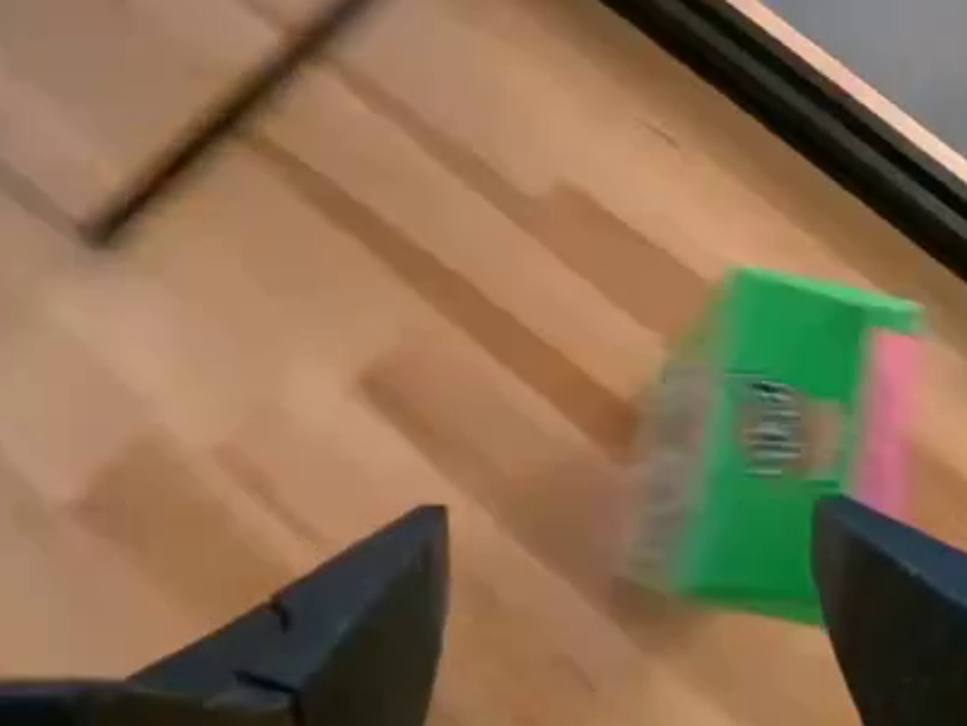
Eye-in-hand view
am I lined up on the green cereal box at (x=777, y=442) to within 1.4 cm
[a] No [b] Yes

a

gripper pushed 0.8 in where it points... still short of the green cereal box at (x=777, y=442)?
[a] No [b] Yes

b

